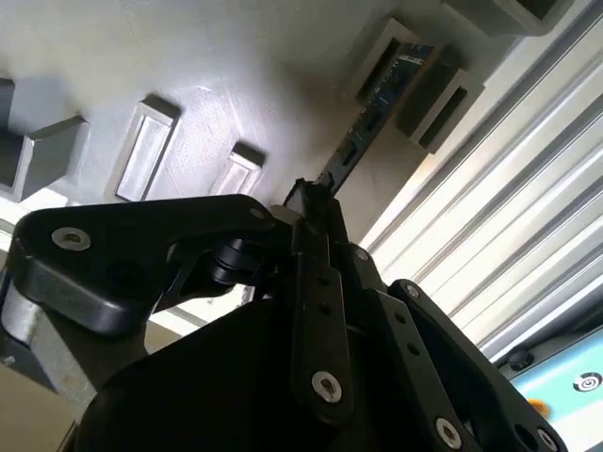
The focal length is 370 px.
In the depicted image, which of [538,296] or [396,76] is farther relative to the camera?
[538,296]

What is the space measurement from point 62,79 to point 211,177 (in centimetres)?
8.2

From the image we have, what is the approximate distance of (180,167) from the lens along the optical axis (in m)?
0.195

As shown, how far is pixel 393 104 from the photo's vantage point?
0.138m

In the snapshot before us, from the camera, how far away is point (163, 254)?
3.19 inches

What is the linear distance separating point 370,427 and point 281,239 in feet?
0.202

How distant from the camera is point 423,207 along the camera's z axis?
0.218 m

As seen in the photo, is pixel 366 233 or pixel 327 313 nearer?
pixel 327 313

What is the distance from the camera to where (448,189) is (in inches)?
8.37

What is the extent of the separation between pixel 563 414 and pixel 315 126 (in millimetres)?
260

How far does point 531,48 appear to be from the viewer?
0.178 meters

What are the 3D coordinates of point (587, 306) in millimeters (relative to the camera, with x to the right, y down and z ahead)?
(198, 56, 255)

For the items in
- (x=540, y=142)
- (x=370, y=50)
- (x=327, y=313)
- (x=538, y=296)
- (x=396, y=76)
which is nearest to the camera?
(x=327, y=313)

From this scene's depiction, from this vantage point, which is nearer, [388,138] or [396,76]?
[396,76]

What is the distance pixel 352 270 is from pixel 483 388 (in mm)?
46

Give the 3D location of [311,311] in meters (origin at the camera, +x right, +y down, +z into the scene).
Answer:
(0.002, 0.018, 0.079)

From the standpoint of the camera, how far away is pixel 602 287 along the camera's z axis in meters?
0.247

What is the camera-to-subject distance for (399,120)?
7.29 inches

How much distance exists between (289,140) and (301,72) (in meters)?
0.033

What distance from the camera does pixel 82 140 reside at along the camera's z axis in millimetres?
188

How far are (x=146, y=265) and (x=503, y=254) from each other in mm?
225

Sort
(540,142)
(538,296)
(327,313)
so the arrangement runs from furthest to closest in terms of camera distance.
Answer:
(538,296) → (540,142) → (327,313)

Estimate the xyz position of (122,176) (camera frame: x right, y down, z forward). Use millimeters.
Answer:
(-92, -25, 192)
